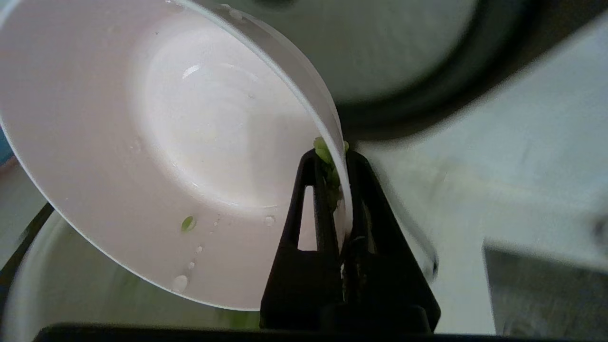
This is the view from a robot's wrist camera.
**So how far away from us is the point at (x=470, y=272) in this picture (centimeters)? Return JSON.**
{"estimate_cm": 46.6}

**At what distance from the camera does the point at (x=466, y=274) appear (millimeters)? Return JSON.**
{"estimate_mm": 463}

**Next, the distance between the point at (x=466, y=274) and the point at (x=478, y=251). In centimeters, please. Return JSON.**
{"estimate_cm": 4.4}

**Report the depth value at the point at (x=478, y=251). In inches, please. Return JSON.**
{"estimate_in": 18.9}

